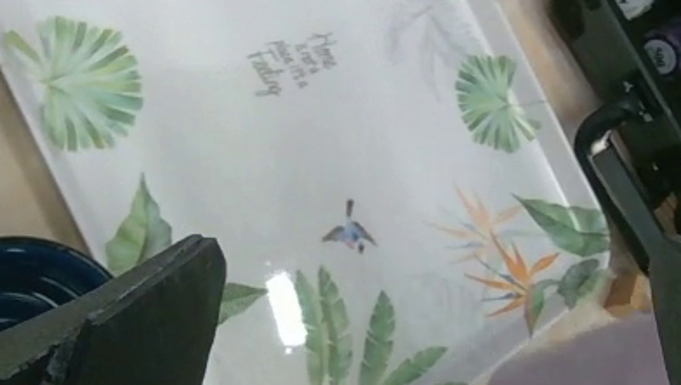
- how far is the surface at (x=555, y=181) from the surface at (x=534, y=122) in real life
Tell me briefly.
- Estimated: 0.044 meters.
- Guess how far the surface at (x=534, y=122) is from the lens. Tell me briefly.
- 0.513 meters.
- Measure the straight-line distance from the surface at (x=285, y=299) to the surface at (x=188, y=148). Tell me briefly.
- The distance is about 0.095 meters.
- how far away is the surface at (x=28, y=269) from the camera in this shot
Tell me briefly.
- The surface at (x=28, y=269) sits about 0.295 meters away.
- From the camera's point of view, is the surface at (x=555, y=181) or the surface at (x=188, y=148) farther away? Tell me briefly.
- The surface at (x=555, y=181) is further.
